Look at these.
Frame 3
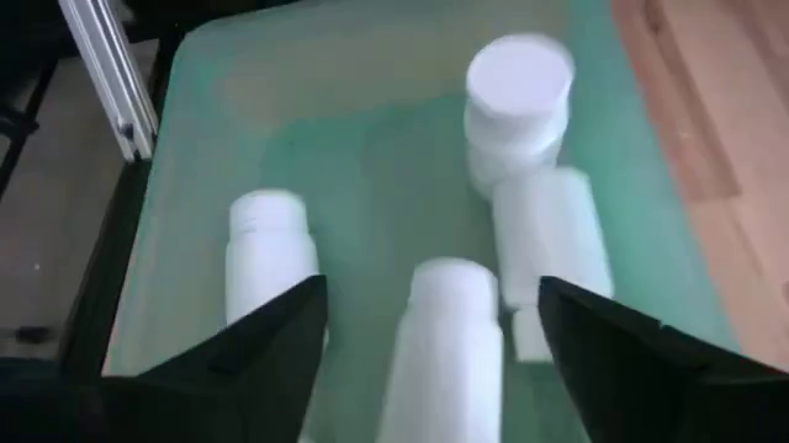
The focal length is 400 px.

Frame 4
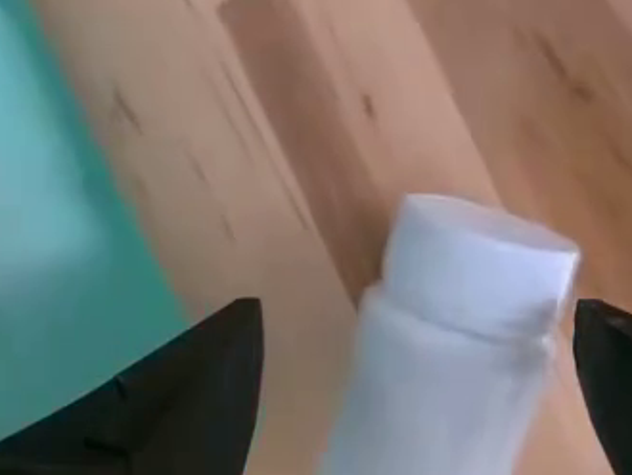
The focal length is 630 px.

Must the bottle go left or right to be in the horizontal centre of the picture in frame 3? right
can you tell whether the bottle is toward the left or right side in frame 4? right
